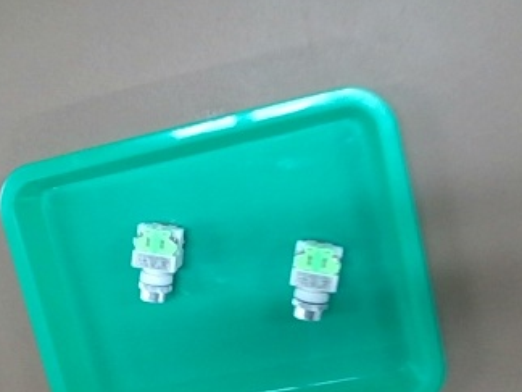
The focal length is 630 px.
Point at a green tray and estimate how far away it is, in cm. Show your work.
Position in the image: (53, 308)
Edge pixels: (32, 324), (421, 241)
Span in the image = √((421 − 32)² + (324 − 241)²) = 398 px
Real span ≈ 32.9 cm
Distance = focal length × real span ÷ span in the image = 630 × 32.9 ÷ 398 = 52.1 cm
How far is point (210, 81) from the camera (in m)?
0.51
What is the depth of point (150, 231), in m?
0.51
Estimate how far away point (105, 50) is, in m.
0.52
